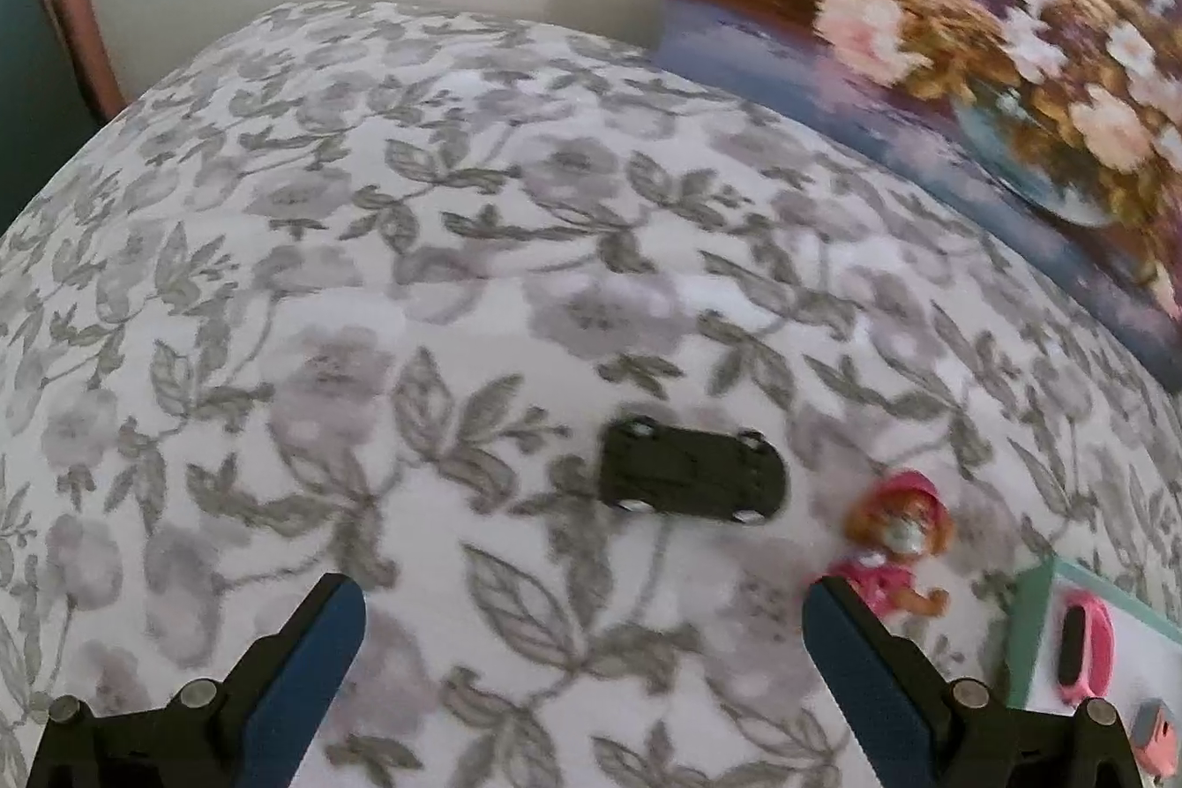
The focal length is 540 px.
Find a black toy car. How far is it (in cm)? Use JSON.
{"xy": [662, 468], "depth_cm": 19.7}
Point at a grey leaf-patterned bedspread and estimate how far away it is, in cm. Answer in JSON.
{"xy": [340, 304], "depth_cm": 24.5}
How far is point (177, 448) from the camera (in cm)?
20.9
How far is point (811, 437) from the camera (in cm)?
23.4
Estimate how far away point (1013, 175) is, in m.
0.28
